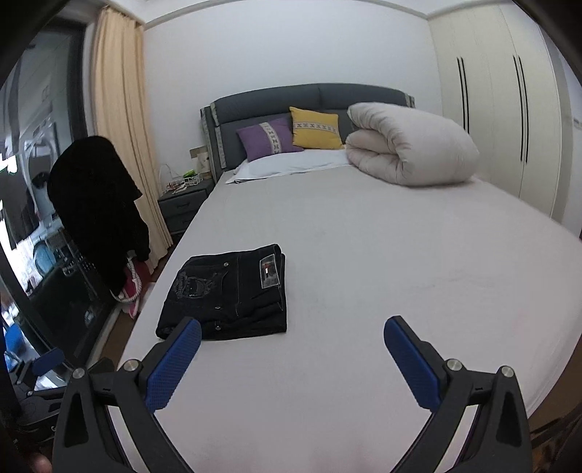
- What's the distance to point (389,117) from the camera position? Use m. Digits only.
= 0.899
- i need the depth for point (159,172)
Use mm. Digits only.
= 1886
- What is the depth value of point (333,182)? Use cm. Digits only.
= 112.7
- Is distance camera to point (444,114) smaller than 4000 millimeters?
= yes
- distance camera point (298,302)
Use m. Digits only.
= 0.426
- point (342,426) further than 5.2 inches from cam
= yes
